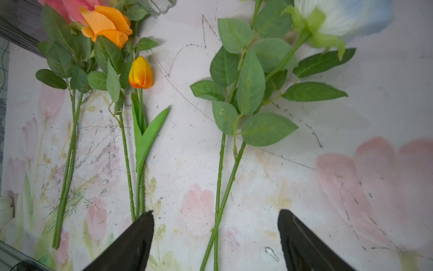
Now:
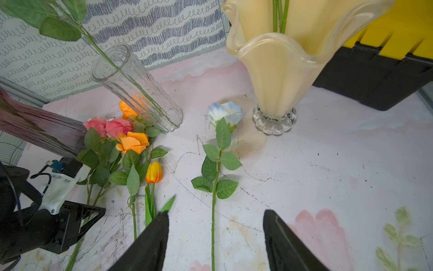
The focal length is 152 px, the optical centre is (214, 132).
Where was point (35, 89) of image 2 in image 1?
out of view
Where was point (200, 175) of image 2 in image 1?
[207, 76]
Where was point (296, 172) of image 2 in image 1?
[381, 73]
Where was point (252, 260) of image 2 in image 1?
[270, 194]
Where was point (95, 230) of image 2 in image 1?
[87, 141]
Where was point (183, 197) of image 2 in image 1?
[180, 110]
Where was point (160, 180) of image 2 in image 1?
[150, 86]
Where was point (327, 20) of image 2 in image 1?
out of view
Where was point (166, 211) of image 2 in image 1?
[158, 125]
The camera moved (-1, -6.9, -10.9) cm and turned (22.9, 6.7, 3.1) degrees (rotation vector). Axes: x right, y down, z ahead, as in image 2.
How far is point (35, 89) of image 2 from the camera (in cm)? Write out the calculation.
Match in image 1: out of view, so can't triangulate
Depth by eye ≈ 60.2 cm
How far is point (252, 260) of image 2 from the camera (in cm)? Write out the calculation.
Match in image 1: (270, 194)
Lens distortion: small, but non-square pixels can throw off triangulation
Depth by eye ≈ 25.9 cm
